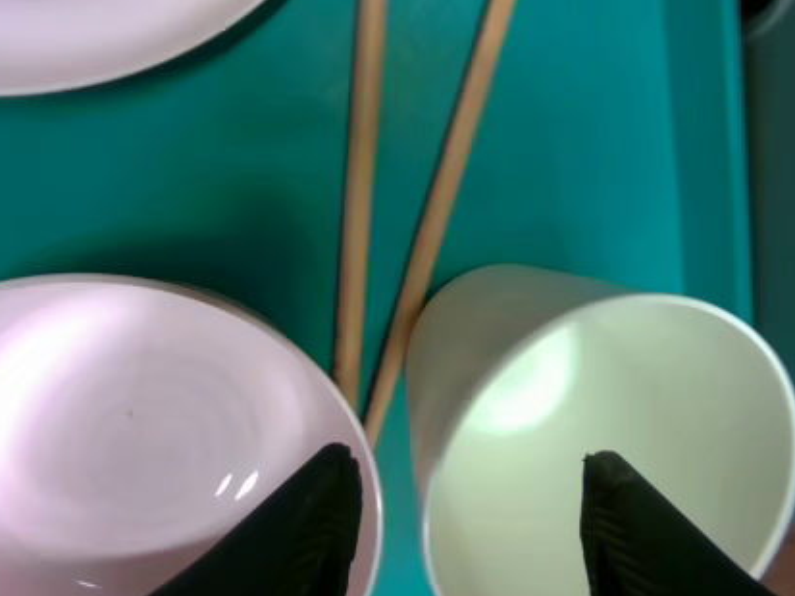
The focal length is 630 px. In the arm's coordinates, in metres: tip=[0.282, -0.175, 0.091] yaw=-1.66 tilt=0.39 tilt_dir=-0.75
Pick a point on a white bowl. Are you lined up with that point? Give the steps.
White bowl: at (93, 410)
Spot straight below the gripper: (445, 433)
Offset right in the picture ~ -0.082 m
Offset up in the picture ~ -0.020 m, after correcting for the viewing angle (in raw pixels, the point is above the landing spot)
Picture right, in the arm's axes = (cos(yaw), sin(yaw)) = (cos(-1.66), sin(-1.66)) = (-0.089, -0.996)
Picture up, in the arm's axes = (-sin(yaw), cos(yaw)) = (0.996, -0.089)
Move = offset right * picture right + offset up * picture up = -0.082 * (-0.089, -0.996) + (-0.020) * (0.996, -0.089) = (-0.013, 0.083) m
Goal = tip + move = (0.282, -0.175) + (-0.013, 0.083) = (0.269, -0.092) m
Distance to move = sqrt((-0.013)**2 + 0.083**2) = 0.084 m
Lined up (within 0.02 m)? 0.084 >= 0.02, so no
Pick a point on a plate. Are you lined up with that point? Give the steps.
Plate: at (24, 0)
Spot straight below the gripper: (445, 433)
Offset right in the picture ~ -0.087 m
Offset up in the picture ~ 0.085 m
Picture right, in the arm's axes = (cos(yaw), sin(yaw)) = (cos(-1.66), sin(-1.66)) = (-0.089, -0.996)
Picture up, in the arm's axes = (-sin(yaw), cos(yaw)) = (0.996, -0.089)
Move = offset right * picture right + offset up * picture up = -0.087 * (-0.089, -0.996) + 0.085 * (0.996, -0.089) = (0.092, 0.079) m
Goal = tip + move = (0.282, -0.175) + (0.092, 0.079) = (0.374, -0.096) m
Distance to move = sqrt(0.092**2 + 0.079**2) = 0.121 m
Lined up (within 0.02 m)? 0.121 >= 0.02, so no
